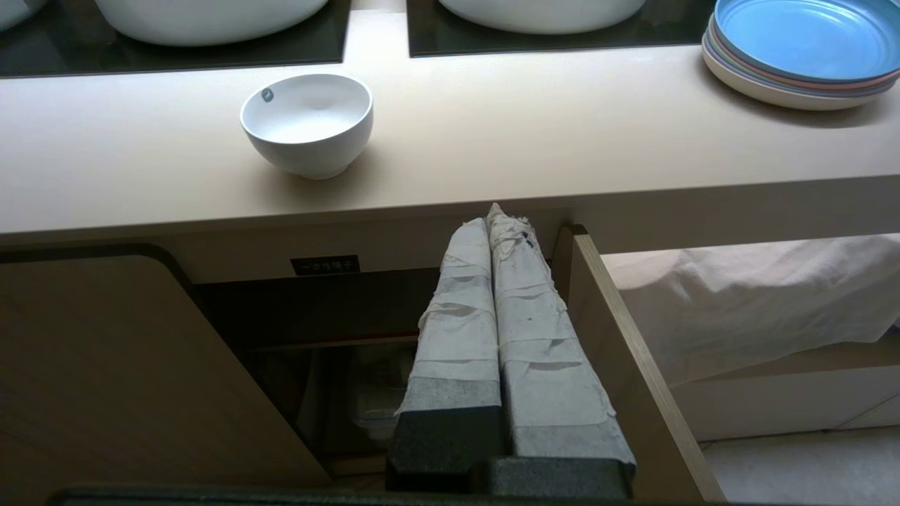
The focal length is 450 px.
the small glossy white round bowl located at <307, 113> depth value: 44 cm
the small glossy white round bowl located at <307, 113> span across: 11 cm
